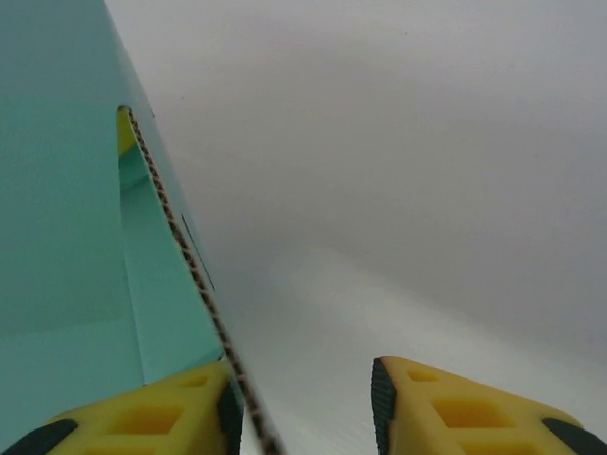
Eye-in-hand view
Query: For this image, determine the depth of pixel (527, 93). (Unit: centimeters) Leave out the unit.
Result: 24.4
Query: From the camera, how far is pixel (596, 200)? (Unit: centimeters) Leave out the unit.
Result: 20.8
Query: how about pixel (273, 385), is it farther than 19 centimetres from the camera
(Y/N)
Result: Y
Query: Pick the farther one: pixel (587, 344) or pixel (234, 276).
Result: pixel (234, 276)
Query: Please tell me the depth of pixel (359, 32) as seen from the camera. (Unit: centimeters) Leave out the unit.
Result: 31.9
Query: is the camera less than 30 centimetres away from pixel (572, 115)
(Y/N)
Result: Y
